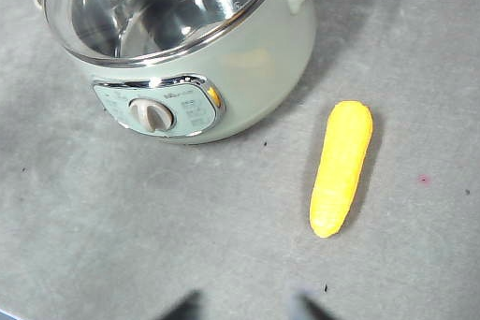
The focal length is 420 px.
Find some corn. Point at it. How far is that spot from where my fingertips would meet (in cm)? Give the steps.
Where the fingertips would meet: pixel (252, 299), depth ~ 13.4 cm
Corn: pixel (341, 180), depth ~ 36.9 cm
Forward = object depth - fingertip depth = 36.9 - 13.4 = 23.5 cm
Right of the fingertips ~ 7.8 cm
Down from the fingertips ~ -5.9 cm
Total distance = sqrt(forward**2 + right**2 + down**2) = sqrt(23.5**2 + 7.8**2 + (-5.9)**2) = 25.5 cm
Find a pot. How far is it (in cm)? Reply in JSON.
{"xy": [191, 84], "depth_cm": 35.0}
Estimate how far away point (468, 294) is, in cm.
33.5
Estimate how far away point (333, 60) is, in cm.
45.4
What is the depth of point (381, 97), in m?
0.42
